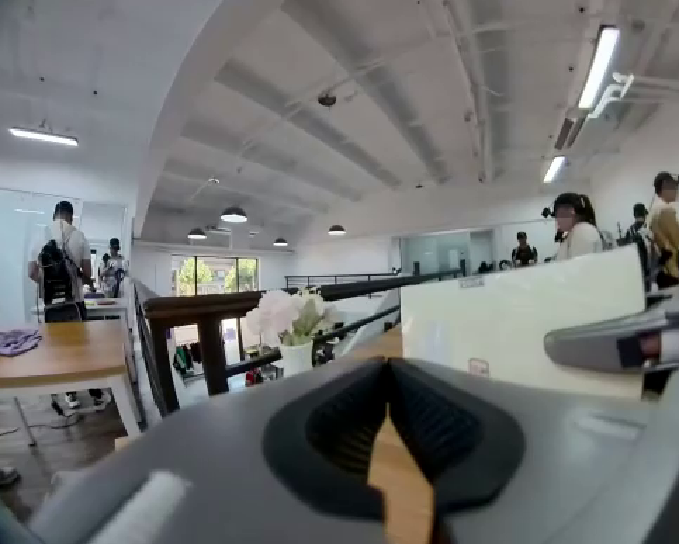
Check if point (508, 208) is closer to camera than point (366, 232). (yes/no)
yes
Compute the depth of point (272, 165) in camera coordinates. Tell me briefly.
About 4.38 m from the camera.
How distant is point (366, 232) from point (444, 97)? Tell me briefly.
Best guess: 4.50 m.
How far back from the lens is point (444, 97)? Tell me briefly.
I'd estimate 2.27 m.
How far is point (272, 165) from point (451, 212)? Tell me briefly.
Straight line: 4.73 m.
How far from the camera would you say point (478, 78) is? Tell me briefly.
It's about 1.62 m away.
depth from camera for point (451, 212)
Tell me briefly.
About 5.13 m.
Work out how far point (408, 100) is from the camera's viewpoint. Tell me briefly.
About 2.48 m.
